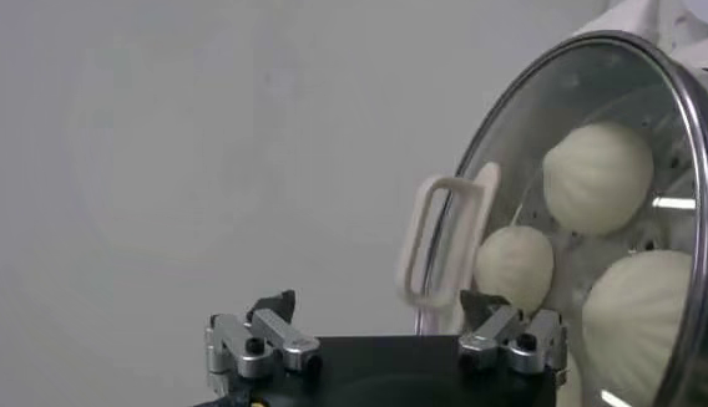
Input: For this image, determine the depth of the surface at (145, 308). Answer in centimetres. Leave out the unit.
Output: 53.0
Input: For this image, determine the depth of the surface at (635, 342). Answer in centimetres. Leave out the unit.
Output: 18.6
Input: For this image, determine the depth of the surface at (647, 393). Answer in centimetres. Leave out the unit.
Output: 18.2
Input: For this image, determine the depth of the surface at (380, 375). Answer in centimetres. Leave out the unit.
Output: 14.8
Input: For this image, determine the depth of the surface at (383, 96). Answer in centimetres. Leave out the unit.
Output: 57.1
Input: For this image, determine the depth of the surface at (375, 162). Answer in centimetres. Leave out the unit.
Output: 57.1
